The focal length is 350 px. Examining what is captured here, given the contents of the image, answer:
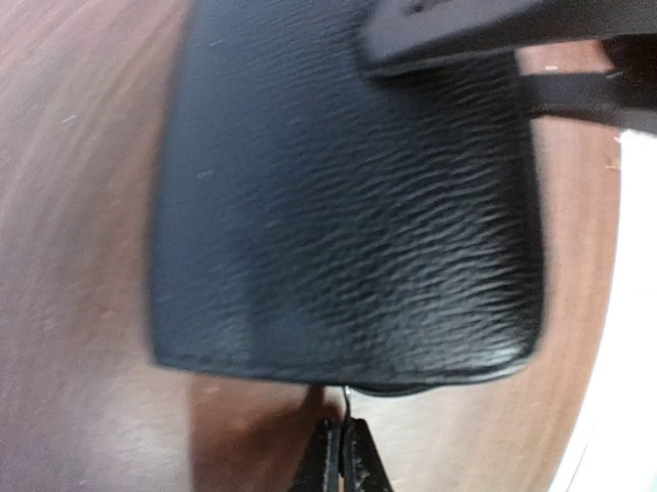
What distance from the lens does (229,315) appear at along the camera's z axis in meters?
0.077

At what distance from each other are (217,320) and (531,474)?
5.76 inches

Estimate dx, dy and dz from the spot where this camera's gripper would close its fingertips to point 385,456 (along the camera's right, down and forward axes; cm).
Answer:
(1.5, 1.5, 0.9)

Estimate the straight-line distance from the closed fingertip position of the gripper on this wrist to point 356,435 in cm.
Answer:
1.5

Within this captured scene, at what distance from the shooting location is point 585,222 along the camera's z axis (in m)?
0.140

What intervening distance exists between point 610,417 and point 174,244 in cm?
21.6

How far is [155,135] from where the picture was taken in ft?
0.318

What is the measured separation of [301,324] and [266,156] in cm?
4.0

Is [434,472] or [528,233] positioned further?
[434,472]

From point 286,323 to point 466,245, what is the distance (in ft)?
0.142

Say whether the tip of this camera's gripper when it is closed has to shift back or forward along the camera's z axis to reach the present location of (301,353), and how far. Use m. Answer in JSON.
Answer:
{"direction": "back", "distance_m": 0.018}

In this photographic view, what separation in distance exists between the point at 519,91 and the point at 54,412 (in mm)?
164

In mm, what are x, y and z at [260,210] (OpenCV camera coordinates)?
(-18, -11, 78)

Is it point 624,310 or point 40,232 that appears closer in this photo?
point 40,232

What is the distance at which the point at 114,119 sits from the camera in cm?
9.4

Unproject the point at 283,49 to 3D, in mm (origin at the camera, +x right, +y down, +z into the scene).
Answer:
(-14, -55, 80)

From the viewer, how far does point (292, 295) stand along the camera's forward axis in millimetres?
76

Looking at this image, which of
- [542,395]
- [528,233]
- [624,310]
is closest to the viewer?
[528,233]

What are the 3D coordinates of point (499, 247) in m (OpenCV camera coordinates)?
(0.036, -0.002, 0.071)

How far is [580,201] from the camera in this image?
0.463 feet

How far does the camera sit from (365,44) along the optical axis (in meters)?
0.078

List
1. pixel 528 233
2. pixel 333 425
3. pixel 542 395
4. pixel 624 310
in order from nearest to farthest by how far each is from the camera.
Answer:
pixel 528 233 → pixel 333 425 → pixel 542 395 → pixel 624 310

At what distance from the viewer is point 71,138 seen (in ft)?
0.292

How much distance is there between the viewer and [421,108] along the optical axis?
0.248 ft

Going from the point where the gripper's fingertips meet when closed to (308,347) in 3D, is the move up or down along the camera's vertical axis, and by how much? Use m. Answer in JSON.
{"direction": "up", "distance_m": 0.033}

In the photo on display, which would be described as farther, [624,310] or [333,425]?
[624,310]

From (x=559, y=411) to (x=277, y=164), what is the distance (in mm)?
154
